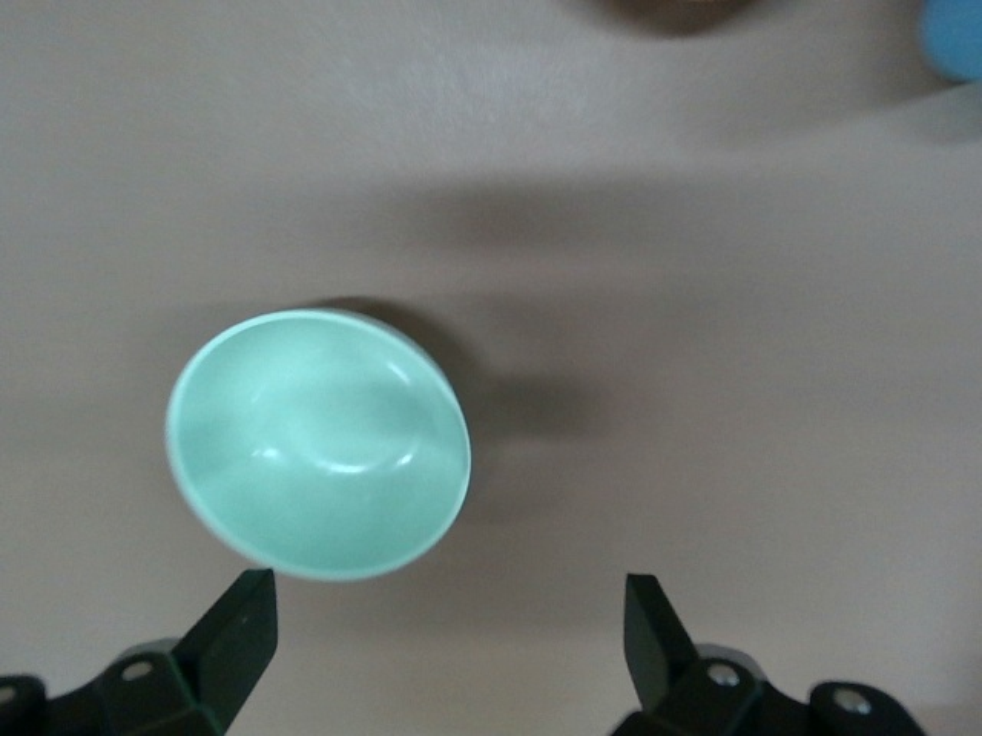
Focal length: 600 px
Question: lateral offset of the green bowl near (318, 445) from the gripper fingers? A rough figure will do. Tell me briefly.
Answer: Looks like 81 mm to the left.

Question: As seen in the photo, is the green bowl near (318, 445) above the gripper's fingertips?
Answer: Yes.

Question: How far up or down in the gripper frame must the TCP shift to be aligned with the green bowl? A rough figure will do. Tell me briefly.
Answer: 3 mm up.

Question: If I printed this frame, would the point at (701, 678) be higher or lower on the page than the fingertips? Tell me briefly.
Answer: The point at (701, 678) is lower in the frame.

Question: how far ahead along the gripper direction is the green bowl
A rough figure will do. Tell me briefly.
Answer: I'd say 150 mm.

